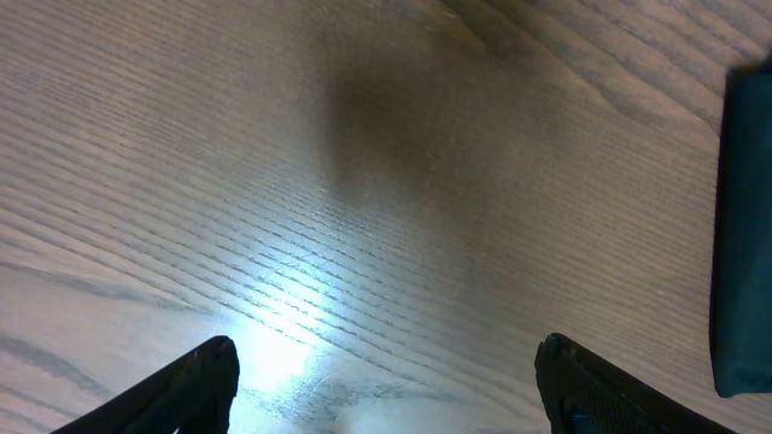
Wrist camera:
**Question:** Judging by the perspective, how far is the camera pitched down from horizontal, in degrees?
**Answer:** 82°

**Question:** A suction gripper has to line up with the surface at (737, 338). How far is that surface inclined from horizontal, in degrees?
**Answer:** 8°

